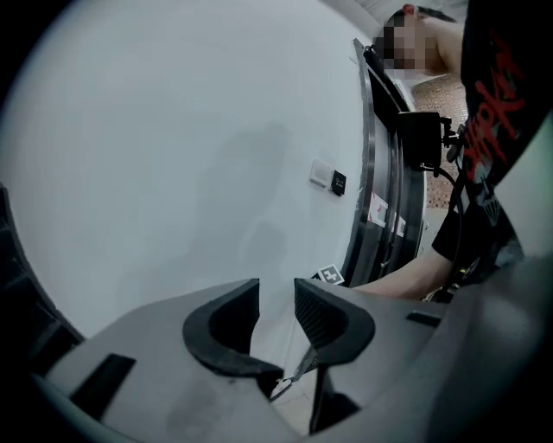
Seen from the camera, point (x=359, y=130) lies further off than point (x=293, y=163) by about 15.3 cm.
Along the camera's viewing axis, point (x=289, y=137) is 40.0 cm out.
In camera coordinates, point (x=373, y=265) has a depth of 114.0 cm.
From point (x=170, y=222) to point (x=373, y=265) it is 160.3 cm.
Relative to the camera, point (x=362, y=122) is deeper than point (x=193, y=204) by 28.7 cm.
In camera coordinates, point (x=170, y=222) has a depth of 27.4 cm.
